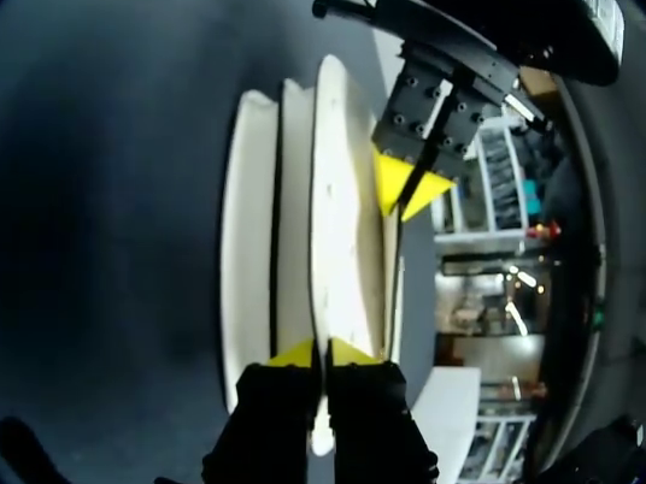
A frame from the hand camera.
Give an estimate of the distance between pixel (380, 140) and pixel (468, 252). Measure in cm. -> 290.3 centimeters.
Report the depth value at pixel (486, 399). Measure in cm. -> 193.0 centimeters.
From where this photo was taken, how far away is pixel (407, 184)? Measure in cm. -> 14.2 centimeters.
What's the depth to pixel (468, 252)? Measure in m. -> 2.542 meters.
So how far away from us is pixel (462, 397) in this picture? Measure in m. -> 0.435 meters.
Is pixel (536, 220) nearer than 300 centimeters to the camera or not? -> Yes.
